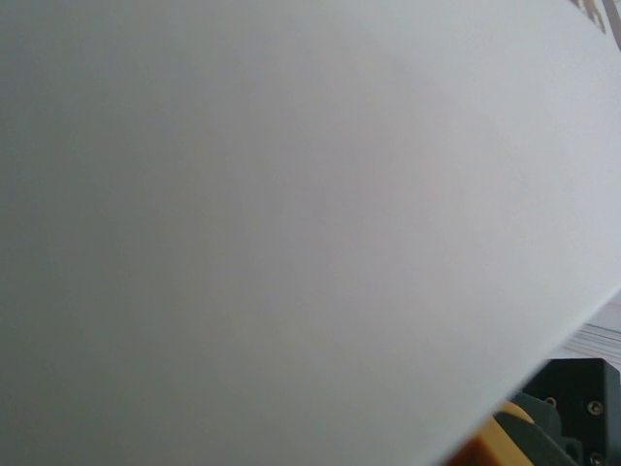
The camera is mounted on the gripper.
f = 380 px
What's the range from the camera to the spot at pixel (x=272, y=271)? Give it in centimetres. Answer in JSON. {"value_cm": 4.0}
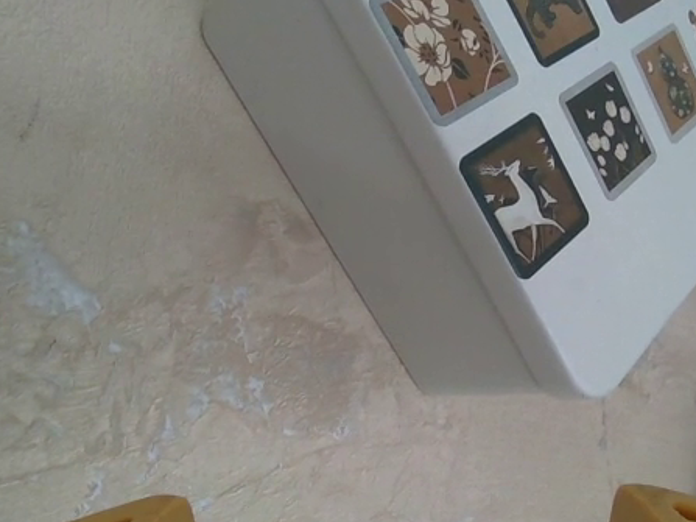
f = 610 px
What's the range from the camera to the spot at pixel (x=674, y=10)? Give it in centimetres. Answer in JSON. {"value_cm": 23.9}
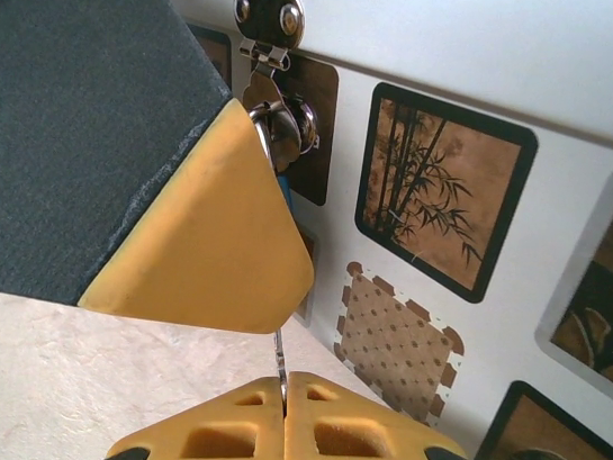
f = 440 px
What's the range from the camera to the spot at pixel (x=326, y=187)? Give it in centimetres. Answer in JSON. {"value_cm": 9.0}
